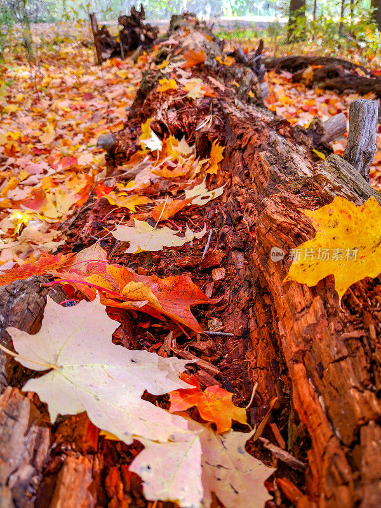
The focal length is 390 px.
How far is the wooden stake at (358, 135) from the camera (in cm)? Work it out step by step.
Endpoints: (376, 101), (366, 181)
Real span ≈ 10.7 cm
Span in pixels = √((376 - 366)² + (181 - 101)²) = 81 px
Distance from the camera = focal length · real span / span in pixels = 390 · 10.7 / 81 = 51.5 cm
